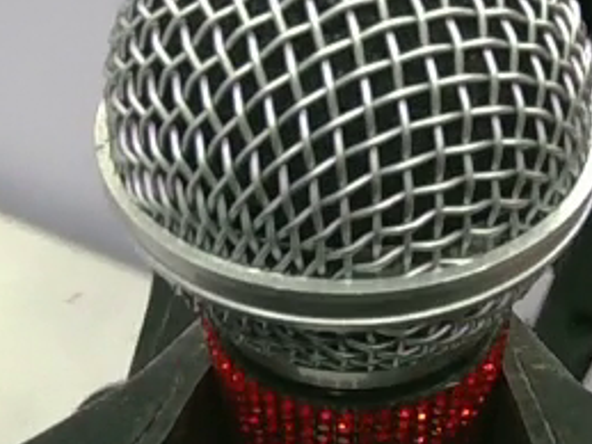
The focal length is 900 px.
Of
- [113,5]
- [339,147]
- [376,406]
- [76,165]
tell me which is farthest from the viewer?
[76,165]

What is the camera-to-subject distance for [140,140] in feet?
0.273

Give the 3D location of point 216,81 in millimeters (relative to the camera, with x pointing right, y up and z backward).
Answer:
(-7, 12, -78)

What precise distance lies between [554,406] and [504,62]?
0.134ft

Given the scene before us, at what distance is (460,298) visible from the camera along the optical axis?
3.19 inches

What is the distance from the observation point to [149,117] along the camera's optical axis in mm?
82

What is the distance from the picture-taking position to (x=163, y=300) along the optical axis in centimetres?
26.6

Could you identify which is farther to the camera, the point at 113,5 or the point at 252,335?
the point at 113,5

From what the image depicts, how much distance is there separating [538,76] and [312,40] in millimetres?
21

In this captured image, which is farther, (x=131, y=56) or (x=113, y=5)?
(x=113, y=5)

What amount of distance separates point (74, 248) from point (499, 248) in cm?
84.3

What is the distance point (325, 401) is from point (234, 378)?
1.3cm

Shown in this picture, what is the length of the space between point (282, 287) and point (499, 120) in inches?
0.95

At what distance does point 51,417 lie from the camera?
0.725 meters

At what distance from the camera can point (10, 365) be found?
757 millimetres

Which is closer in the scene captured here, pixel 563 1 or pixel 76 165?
pixel 563 1

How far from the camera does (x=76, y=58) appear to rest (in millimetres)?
834

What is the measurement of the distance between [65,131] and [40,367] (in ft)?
0.771

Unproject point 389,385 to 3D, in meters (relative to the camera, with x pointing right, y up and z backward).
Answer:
(0.010, -0.018, -0.098)

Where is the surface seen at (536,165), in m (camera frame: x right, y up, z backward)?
(0.022, 0.005, -0.081)

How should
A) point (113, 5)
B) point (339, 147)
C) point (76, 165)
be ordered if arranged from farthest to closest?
point (76, 165), point (113, 5), point (339, 147)

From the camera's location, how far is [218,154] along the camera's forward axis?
0.078 metres

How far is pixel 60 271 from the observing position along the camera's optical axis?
861 mm
